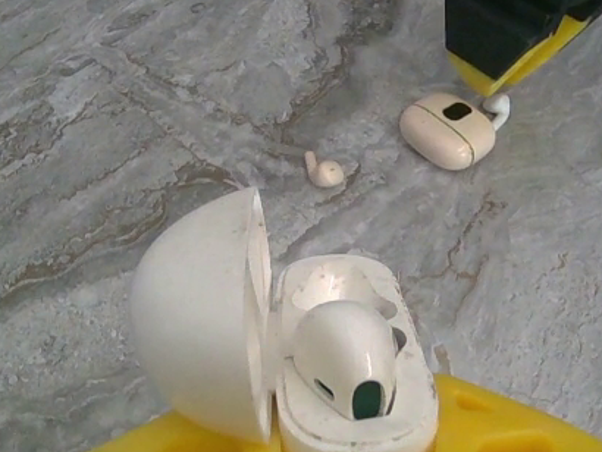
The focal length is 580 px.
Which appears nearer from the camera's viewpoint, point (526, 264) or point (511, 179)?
point (526, 264)

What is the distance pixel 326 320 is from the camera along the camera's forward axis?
72 mm

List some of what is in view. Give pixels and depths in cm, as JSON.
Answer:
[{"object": "charging case", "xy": [361, 451], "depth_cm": 6.4}]

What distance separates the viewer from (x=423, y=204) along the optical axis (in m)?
0.321

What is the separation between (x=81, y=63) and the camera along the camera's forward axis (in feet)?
1.326

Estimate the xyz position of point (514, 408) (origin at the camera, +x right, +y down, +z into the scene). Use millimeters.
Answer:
(27, 23, 73)

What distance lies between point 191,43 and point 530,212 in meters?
0.263

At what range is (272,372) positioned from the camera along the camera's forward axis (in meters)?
0.074

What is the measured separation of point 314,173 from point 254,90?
0.090 m

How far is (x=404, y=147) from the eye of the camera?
13.68 inches

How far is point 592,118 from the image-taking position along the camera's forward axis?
1.180 feet

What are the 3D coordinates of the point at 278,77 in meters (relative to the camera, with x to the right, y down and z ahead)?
(-0.015, -0.102, 0.391)

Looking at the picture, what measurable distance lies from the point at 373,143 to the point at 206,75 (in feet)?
0.422

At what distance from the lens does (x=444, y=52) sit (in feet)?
1.324

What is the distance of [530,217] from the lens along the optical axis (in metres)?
0.312

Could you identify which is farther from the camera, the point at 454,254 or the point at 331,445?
the point at 454,254

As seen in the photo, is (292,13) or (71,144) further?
(292,13)

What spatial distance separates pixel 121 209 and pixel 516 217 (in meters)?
0.219
